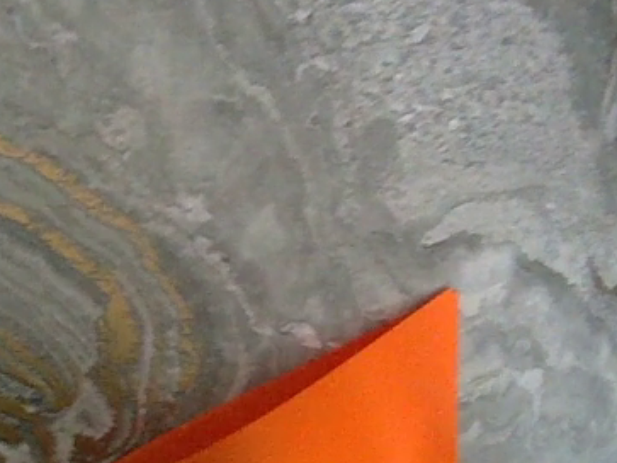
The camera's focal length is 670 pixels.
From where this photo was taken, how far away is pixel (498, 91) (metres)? 0.146 m.
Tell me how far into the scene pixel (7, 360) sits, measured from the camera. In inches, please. 3.1 in.
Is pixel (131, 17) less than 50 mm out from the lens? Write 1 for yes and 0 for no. 0
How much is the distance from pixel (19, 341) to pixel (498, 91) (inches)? 4.3 in.
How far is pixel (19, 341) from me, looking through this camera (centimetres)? 8.0 cm.
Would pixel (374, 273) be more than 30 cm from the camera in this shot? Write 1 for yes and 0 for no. 0
